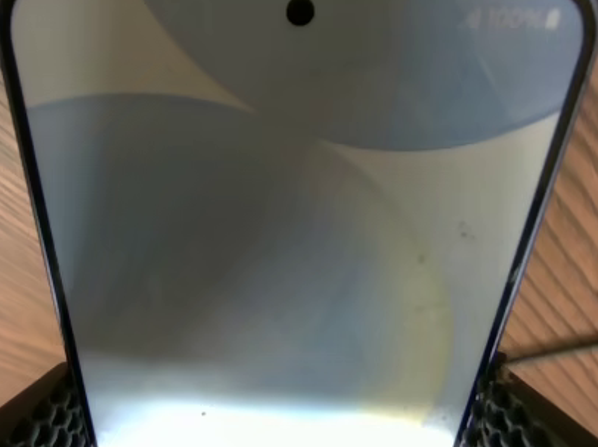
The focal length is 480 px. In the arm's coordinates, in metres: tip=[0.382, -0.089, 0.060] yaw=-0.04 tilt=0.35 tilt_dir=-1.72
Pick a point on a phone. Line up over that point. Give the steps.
Phone: pixel (293, 121)
Where the gripper would land: (258, 391)
Gap right in the picture ~ 0.005 m
Gap up in the picture ~ 0.054 m
Picture right, in the arm's axes = (cos(yaw), sin(yaw)) = (cos(-0.04), sin(-0.04)) = (0.999, -0.040)
Picture up, in the arm's axes = (-sin(yaw), cos(yaw)) = (0.040, 0.999)
Move = gap right * picture right + gap up * picture up = 0.005 * (0.999, -0.040) + 0.054 * (0.040, 0.999) = (0.007, 0.054) m
Goal = tip + move = (0.382, -0.089) + (0.007, 0.054) = (0.389, -0.035) m
Distance to move = sqrt(0.007**2 + 0.054**2) = 0.054 m
Lined up to begin with (within 0.02 m)? 0.054 >= 0.02, so no
